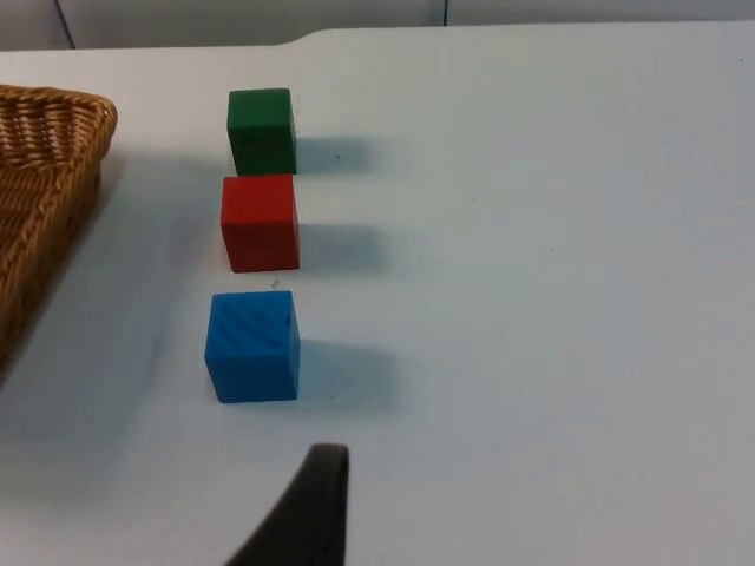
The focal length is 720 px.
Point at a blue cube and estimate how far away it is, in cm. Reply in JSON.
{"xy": [253, 330], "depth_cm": 42.5}
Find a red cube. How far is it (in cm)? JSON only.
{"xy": [257, 211], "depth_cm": 49.7}
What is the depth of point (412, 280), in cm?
51.9
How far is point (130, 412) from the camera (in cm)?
45.0
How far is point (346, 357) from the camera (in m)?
0.474
